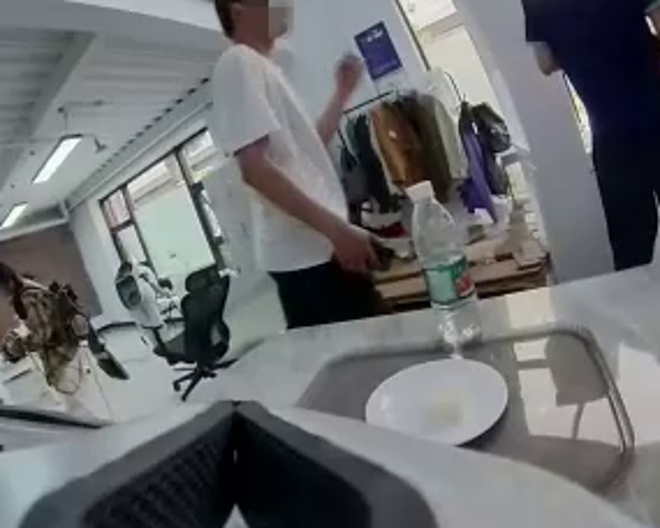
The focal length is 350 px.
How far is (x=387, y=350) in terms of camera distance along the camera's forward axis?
0.557 m

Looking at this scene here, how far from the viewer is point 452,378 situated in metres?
0.425

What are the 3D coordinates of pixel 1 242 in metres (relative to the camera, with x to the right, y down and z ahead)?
(-4.985, -0.227, 3.843)

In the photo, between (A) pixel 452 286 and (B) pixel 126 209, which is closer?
(A) pixel 452 286

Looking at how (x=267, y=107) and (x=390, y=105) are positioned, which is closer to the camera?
(x=267, y=107)

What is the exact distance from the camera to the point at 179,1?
1856mm

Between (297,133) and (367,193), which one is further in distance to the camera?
(367,193)

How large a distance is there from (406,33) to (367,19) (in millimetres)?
379

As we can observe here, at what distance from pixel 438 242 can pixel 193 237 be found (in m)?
4.577

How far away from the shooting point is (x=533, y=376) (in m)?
0.388

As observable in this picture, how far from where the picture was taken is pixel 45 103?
1982 mm

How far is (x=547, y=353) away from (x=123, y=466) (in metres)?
0.472

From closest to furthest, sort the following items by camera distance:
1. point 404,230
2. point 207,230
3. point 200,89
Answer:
point 404,230
point 200,89
point 207,230

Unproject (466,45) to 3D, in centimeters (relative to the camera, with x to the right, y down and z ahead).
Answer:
(130.6, -188.2, 279.7)

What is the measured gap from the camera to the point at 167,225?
4.709 metres

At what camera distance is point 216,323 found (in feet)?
8.411

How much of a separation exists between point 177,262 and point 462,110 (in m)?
4.131

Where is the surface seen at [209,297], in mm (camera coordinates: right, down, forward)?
(-857, 255, 2416)

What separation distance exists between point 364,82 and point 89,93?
256.8 centimetres

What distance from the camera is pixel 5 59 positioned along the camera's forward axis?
1450 mm

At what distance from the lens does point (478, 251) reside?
242.8 centimetres

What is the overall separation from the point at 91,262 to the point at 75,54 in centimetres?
419.4

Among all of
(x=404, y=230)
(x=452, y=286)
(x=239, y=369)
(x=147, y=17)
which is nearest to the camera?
(x=452, y=286)
